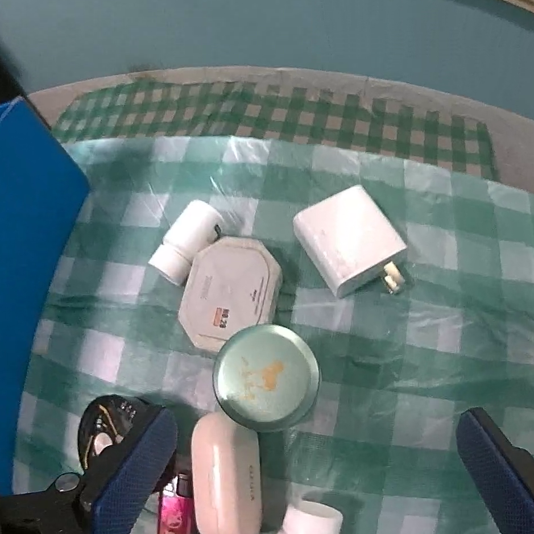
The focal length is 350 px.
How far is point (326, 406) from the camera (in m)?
0.194
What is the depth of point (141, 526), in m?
0.171
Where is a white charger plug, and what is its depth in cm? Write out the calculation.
Position in the image: (351, 241)
Endpoints: (318, 271), (390, 223)
Apparent span = sqrt((390 - 318)^2 + (271 - 223)^2) = 87 px
Physical span ≈ 5.1 cm
Distance from the camera = focal length * physical span / apparent span = 350 * 5.1 / 87 = 20.5 cm
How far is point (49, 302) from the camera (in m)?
0.211
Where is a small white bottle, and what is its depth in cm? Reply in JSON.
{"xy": [185, 237], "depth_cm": 19.8}
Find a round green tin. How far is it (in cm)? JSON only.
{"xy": [268, 376], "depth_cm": 13.7}
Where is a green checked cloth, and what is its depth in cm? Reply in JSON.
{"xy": [530, 342], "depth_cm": 20.2}
